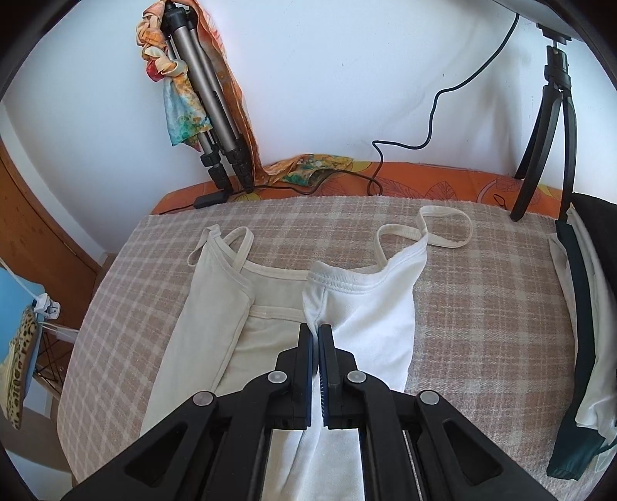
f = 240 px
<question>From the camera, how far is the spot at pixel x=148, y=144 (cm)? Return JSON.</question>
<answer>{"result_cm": 35.5}</answer>
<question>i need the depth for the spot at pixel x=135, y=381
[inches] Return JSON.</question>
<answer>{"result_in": 7.5}</answer>
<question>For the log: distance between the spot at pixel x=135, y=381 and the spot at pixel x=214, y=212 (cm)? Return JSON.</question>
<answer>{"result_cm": 25.4}</answer>
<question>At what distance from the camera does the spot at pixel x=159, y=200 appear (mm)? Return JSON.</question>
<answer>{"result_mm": 515}</answer>
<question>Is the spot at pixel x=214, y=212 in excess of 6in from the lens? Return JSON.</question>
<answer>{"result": true}</answer>
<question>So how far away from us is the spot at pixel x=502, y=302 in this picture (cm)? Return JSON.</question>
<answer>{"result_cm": 14.4}</answer>
